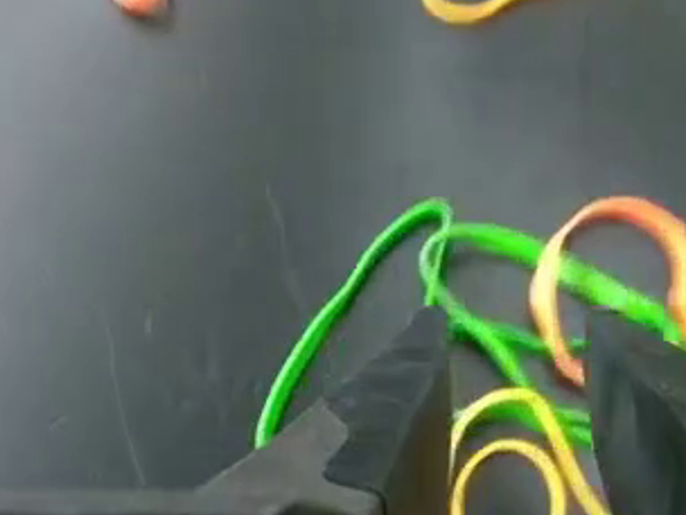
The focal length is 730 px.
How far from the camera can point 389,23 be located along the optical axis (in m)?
0.236

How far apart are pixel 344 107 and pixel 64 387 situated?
111 millimetres

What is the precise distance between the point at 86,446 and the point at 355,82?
0.127 m

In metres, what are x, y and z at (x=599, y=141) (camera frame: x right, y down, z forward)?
(0.076, -0.034, 0.207)

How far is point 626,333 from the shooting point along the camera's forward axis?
91 mm

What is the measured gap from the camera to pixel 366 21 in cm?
23.8

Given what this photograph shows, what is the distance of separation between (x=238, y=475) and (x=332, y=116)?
173 millimetres

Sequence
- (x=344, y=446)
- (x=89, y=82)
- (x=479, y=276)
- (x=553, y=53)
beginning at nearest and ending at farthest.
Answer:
1. (x=344, y=446)
2. (x=479, y=276)
3. (x=553, y=53)
4. (x=89, y=82)

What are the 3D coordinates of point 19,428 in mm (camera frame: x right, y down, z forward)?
(-84, 44, 209)

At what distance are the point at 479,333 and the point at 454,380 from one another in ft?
0.046

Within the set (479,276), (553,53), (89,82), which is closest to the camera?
(479,276)

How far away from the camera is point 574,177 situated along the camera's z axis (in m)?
0.204

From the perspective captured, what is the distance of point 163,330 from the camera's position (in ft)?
0.693

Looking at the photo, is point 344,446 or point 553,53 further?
point 553,53

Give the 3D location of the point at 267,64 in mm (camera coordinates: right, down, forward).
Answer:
(-24, -62, 238)

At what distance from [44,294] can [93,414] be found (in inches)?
1.56

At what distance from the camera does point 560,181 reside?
20.4 centimetres

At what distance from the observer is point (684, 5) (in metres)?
0.218

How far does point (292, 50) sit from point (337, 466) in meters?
0.195

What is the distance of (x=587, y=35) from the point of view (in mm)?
220

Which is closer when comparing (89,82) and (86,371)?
(86,371)

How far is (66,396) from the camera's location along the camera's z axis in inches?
8.26

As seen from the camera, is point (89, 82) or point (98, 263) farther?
point (89, 82)
